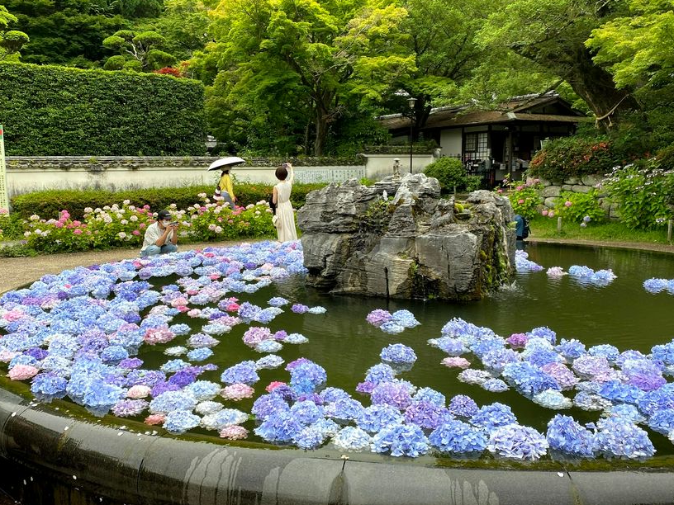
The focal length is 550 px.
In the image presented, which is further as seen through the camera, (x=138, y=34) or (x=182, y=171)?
(x=138, y=34)

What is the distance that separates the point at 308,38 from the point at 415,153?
7.88 meters

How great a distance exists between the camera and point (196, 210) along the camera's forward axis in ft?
48.0

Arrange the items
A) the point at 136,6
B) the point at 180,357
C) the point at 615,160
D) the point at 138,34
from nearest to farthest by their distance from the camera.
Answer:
the point at 180,357, the point at 615,160, the point at 138,34, the point at 136,6

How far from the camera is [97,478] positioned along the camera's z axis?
259 cm

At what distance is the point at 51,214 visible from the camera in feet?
46.7

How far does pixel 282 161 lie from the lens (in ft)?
70.8

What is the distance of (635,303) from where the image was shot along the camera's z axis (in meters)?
5.70

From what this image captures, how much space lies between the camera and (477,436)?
264 cm

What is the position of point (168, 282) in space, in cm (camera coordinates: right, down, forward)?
(-213, 38, 689)

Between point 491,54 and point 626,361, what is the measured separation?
702 inches

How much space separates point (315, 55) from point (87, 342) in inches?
807

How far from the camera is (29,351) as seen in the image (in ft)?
13.3

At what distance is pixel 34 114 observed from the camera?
19446mm

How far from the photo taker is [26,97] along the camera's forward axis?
1928 cm

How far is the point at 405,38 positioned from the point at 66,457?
79.3 ft

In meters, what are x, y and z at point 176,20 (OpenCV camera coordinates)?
(-8.51, -12.30, 29.06)

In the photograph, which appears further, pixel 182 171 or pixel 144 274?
pixel 182 171

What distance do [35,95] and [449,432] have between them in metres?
21.3

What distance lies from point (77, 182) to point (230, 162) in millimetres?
9814

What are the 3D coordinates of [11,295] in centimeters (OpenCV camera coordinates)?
(-345, 46, 574)

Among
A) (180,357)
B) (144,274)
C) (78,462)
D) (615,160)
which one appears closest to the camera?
(78,462)
